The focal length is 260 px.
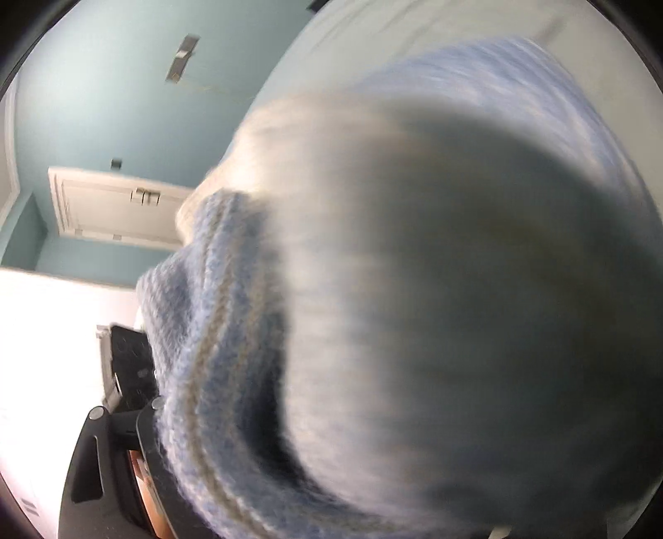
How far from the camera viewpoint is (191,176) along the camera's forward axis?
66.76 inches

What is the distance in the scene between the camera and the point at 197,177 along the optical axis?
5.673 ft

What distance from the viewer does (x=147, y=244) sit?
198.7 cm

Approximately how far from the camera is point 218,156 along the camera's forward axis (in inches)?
64.29

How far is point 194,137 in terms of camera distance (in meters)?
1.406

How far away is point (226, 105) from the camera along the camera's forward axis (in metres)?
1.277
